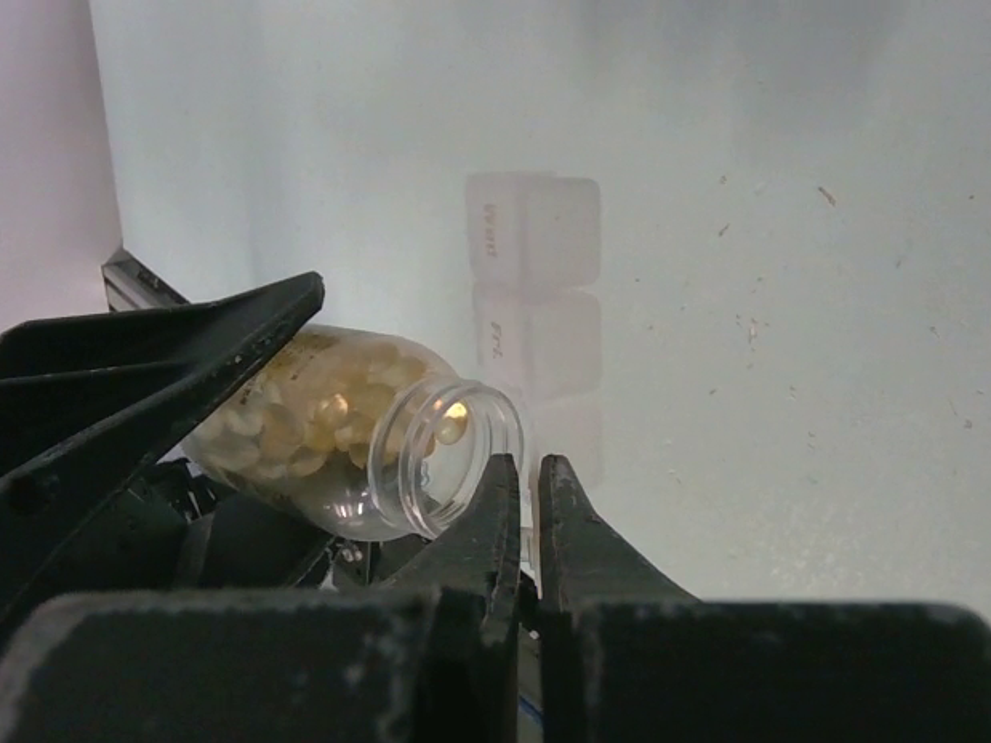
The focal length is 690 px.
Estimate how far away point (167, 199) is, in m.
0.521
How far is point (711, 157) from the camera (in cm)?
23.9
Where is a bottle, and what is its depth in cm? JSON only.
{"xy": [354, 436], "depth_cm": 16.2}
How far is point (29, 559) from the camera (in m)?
0.130
